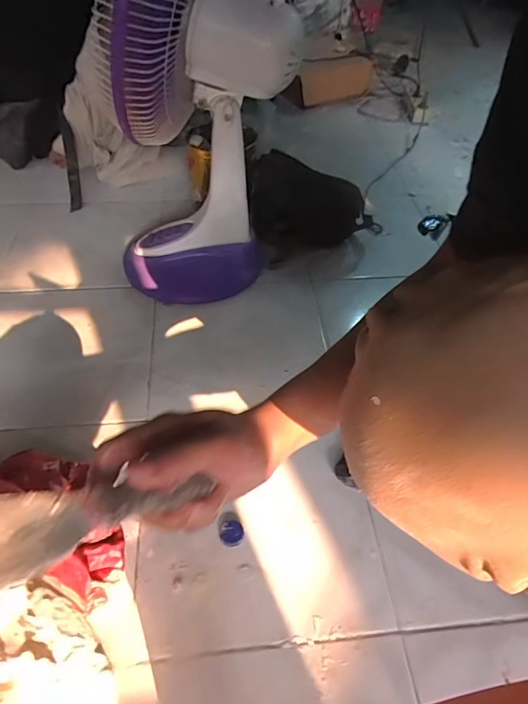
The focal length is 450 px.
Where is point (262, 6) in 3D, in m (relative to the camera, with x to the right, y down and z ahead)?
(-0.002, -0.442, 0.574)

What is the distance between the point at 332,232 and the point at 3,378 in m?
0.679

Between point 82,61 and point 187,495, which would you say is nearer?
point 187,495

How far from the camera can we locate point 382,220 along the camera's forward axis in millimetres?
1039

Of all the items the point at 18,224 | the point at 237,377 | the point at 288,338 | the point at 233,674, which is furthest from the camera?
the point at 18,224

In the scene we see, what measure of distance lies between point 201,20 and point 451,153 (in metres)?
0.941

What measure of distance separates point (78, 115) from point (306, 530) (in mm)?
885

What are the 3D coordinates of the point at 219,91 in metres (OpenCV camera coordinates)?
(-0.065, -0.379, 0.653)

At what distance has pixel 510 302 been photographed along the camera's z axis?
193mm

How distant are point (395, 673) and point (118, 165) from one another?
3.504ft

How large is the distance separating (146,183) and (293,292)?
51.3cm

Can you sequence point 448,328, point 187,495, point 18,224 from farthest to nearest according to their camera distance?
point 18,224 > point 187,495 > point 448,328

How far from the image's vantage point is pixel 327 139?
4.246 ft

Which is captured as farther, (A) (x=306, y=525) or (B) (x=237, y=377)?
(B) (x=237, y=377)

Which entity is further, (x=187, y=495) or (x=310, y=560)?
(x=310, y=560)

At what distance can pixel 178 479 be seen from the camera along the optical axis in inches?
11.56

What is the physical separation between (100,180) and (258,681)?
100.4 centimetres

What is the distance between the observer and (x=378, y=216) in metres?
1.051

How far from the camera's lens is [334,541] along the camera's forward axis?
564 mm

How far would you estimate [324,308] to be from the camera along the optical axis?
2.790 ft

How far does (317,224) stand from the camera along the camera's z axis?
95.4 centimetres

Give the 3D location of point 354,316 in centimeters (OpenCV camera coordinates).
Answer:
(17.0, -6.7, 84.5)

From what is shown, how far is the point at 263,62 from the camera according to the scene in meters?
0.598
